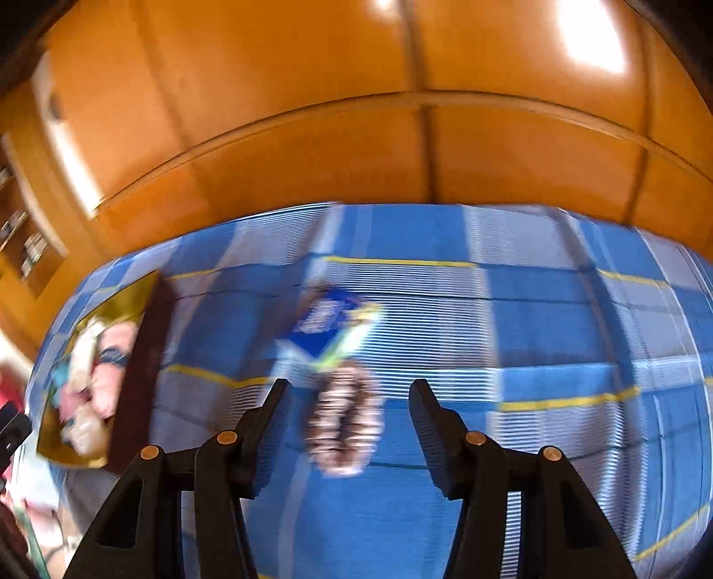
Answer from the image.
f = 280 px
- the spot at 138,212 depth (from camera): 46.1 centimeters
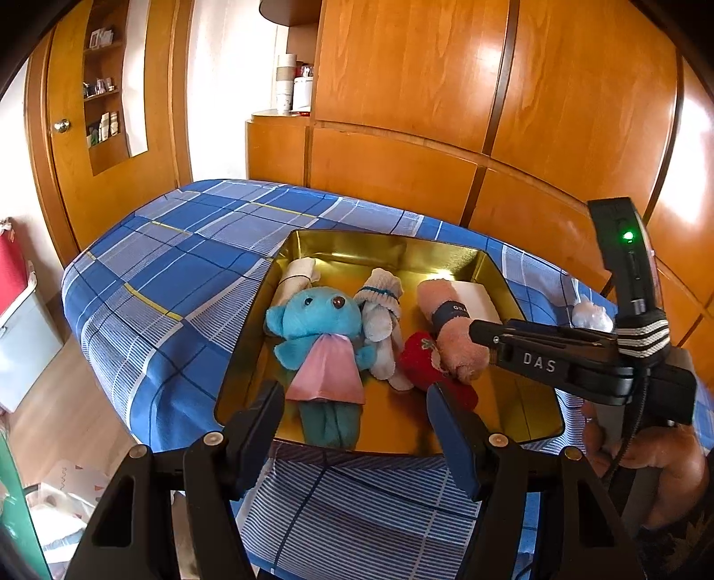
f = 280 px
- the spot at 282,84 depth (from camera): 69.4 centimeters
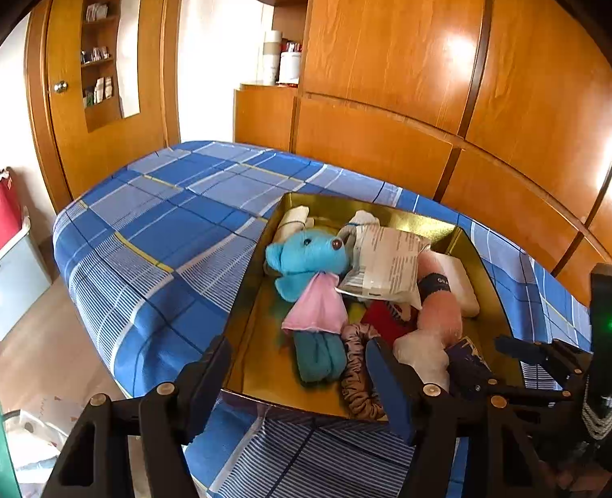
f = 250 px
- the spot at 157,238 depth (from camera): 29.9 centimeters
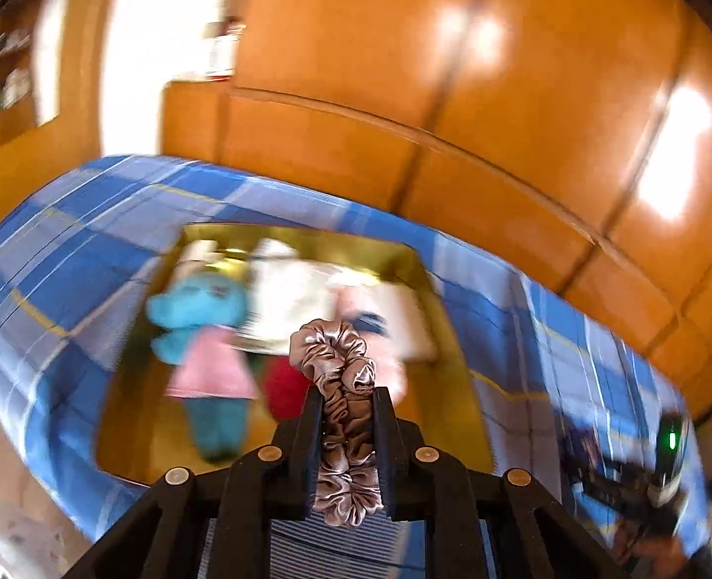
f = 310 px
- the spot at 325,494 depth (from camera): 9.4 centimeters
